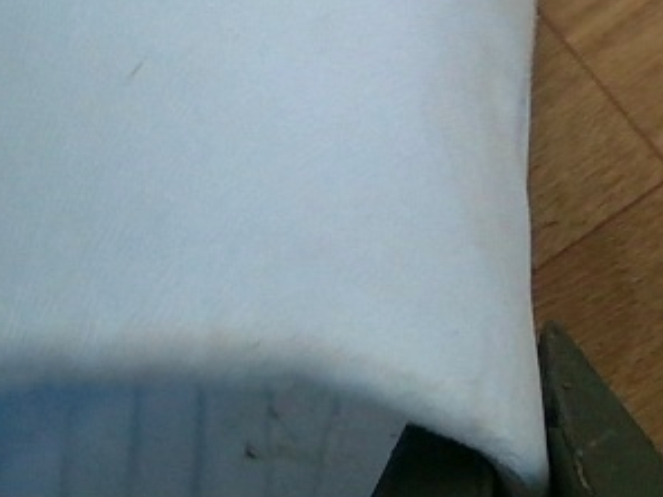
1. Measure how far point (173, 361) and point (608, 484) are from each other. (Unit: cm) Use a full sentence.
From point (173, 361) to point (608, 484) it is 3.6 cm.
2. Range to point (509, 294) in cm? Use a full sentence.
Seen from the camera, point (509, 294) lies at a depth of 8.7 cm.
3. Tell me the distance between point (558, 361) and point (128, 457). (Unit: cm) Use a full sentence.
The 3D distance between point (558, 361) and point (128, 457) comes to 6.6 cm.
